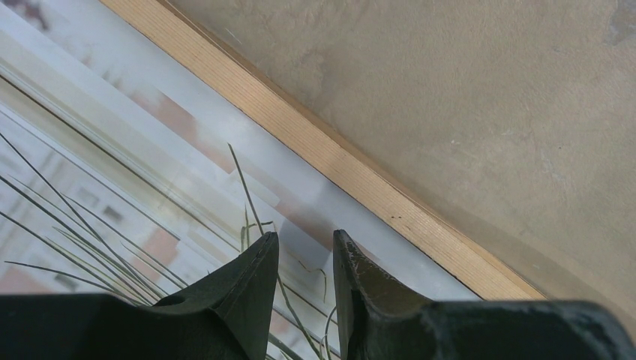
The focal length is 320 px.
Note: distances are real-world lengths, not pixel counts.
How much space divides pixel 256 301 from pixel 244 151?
83mm

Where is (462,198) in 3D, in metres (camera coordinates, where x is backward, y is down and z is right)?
(-0.164, 0.008, 0.071)

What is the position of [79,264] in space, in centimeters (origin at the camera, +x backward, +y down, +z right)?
(-15.9, 4.1, -12.2)

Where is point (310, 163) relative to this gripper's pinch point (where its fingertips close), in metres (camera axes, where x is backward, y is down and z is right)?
(-0.010, -0.034, 0.002)

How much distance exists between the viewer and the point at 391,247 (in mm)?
162

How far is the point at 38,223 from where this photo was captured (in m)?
0.157

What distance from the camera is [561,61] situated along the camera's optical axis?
0.158 metres

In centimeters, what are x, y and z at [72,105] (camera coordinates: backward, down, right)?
(-15.2, -3.7, -11.9)

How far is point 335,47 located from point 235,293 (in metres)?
0.123

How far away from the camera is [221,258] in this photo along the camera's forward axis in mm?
161

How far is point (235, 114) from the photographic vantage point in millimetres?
154

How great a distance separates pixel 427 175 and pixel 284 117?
7.6 cm

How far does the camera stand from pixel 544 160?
6.41 inches

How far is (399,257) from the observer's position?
162 mm

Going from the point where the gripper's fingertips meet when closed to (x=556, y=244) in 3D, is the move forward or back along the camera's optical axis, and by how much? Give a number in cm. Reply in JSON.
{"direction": "forward", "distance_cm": 1.9}

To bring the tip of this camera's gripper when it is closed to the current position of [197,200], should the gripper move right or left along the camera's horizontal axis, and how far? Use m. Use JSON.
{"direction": "left", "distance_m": 0.054}

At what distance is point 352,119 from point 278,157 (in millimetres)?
41

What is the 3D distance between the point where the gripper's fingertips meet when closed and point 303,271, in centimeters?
2.4

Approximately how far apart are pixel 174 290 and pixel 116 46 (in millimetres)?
121

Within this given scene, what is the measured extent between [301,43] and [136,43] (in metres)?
0.078

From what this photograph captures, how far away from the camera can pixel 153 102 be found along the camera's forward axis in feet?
0.500

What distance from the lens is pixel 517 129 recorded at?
16.1 cm
